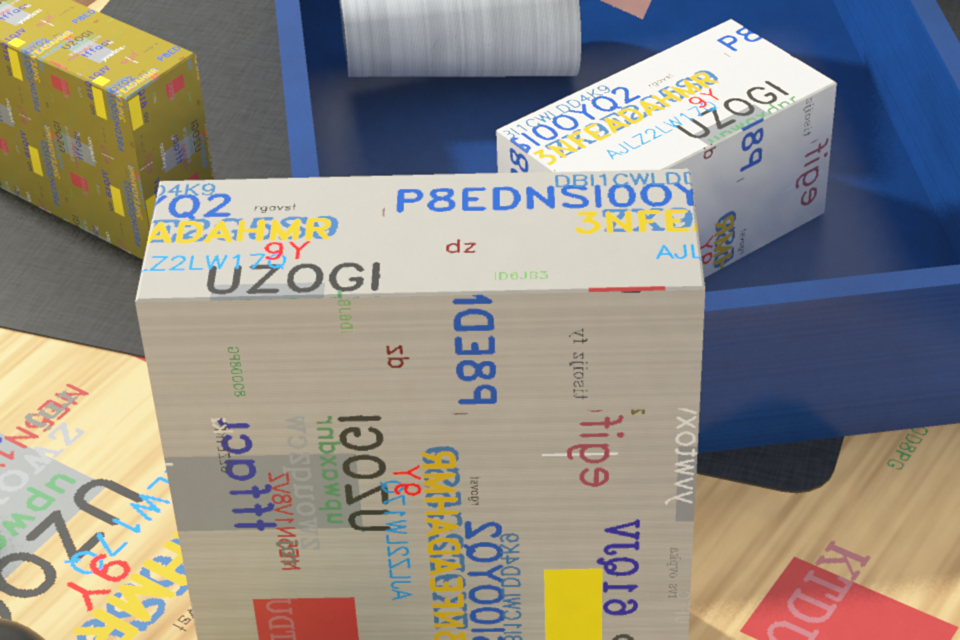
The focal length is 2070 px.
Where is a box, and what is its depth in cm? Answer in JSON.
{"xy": [430, 402], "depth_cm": 63.2}
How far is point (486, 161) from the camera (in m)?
0.988
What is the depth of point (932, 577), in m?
0.783
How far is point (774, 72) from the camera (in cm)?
90.8
